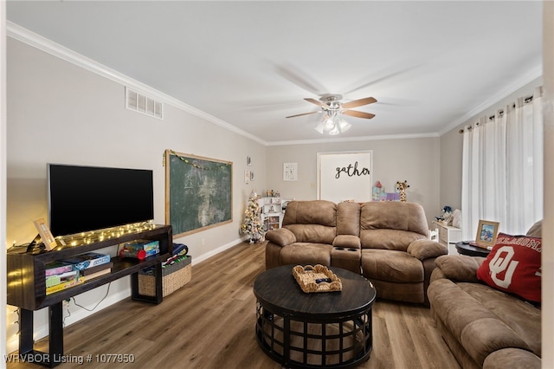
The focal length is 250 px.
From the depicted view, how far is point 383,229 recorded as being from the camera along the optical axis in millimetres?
3484

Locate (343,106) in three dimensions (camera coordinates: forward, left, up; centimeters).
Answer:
(323, -86, 101)

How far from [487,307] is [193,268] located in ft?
11.6

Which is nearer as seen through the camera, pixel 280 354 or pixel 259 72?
pixel 280 354

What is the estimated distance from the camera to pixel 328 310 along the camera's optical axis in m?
1.70

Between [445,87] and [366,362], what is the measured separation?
3.12m

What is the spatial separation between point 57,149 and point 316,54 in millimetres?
2490

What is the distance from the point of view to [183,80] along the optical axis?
2.85 metres

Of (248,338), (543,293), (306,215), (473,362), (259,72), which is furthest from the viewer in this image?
(306,215)

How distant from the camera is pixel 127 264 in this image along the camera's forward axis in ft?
7.99

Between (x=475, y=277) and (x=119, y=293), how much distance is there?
354 centimetres

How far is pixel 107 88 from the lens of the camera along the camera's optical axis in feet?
8.65

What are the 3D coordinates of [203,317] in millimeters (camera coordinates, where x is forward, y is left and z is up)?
(2463, 727, -1320)

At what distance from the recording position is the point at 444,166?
5.25 metres

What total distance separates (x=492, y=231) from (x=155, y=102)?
4371 millimetres

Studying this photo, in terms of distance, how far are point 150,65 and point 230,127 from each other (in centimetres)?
248

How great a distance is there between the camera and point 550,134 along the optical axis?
1.62ft

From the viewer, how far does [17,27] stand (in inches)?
74.3

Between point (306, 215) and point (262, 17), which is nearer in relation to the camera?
point (262, 17)

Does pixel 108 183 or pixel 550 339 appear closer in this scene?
pixel 550 339

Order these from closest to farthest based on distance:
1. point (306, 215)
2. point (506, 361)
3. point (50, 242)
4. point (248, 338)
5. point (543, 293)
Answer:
1. point (543, 293)
2. point (506, 361)
3. point (50, 242)
4. point (248, 338)
5. point (306, 215)

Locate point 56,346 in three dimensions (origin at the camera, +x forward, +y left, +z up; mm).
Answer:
(1825, 1622, -1189)

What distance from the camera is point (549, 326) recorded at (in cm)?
50
